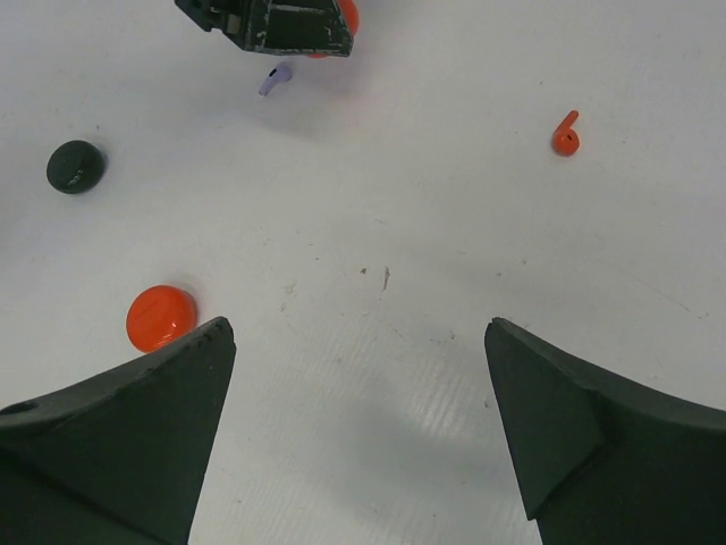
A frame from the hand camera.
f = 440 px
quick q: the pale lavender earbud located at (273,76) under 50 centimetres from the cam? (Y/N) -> Y
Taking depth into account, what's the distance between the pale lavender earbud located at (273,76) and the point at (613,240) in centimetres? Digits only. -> 27.9
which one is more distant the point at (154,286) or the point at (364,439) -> point at (154,286)
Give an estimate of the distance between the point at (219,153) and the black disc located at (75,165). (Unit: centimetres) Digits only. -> 12.9
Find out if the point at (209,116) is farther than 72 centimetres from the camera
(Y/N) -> N
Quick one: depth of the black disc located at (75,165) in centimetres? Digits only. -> 37.2
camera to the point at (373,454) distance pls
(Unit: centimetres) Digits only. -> 25.6
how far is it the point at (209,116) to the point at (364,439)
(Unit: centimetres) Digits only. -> 29.1
